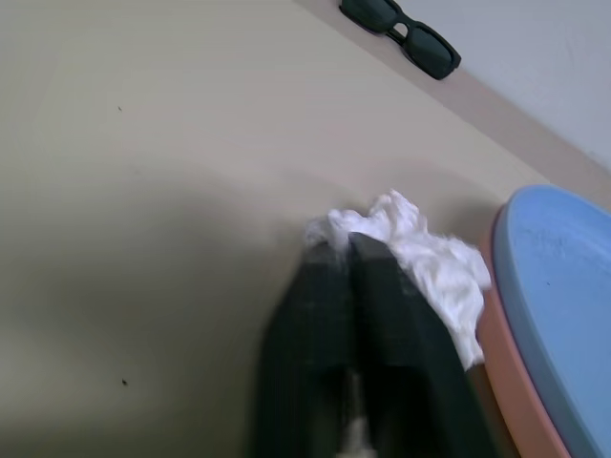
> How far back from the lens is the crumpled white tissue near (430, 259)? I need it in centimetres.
10.1 centimetres
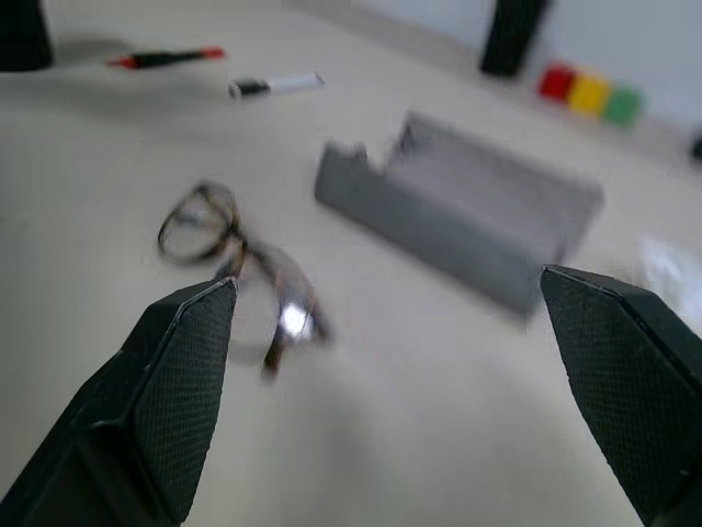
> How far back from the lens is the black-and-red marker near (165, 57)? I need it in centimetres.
44.1 centimetres
